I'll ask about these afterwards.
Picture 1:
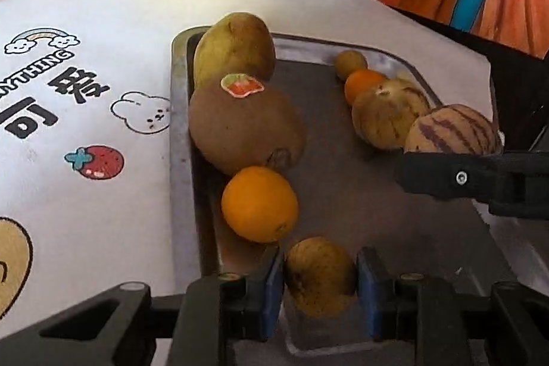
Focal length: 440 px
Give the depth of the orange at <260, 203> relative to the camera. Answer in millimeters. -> The z-distance from the camera to the orange at <260, 203> is 185 millimetres.
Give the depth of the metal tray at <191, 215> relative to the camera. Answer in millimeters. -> The z-distance from the camera to the metal tray at <191, 215> is 183 millimetres.
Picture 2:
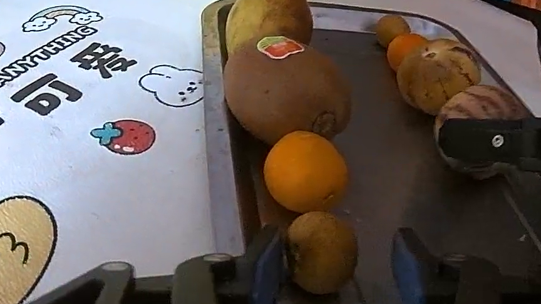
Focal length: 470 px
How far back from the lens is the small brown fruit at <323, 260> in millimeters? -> The distance from the camera to the small brown fruit at <323, 260> is 150 millimetres.
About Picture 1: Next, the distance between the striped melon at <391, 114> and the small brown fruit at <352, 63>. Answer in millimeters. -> The striped melon at <391, 114> and the small brown fruit at <352, 63> are 85 millimetres apart.
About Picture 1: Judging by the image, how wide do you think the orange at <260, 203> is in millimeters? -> Measured across, the orange at <260, 203> comes to 34 millimetres.
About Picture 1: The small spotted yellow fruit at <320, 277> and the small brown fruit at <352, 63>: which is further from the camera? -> Depth comparison of the small spotted yellow fruit at <320, 277> and the small brown fruit at <352, 63>: the farther is the small brown fruit.
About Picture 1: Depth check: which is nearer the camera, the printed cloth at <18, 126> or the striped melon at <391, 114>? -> Measured from the camera, the closer of the printed cloth at <18, 126> and the striped melon at <391, 114> is the printed cloth.
